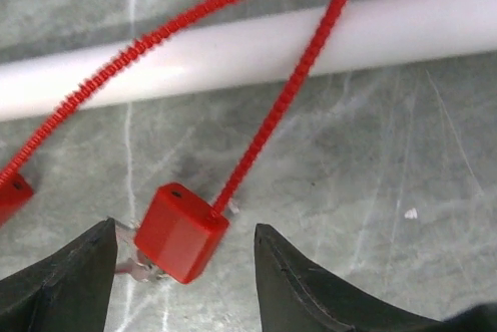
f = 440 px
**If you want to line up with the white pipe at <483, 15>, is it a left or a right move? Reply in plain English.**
For the white pipe at <483, 15>, it's right.

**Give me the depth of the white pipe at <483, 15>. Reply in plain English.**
Its depth is about 0.149 metres.

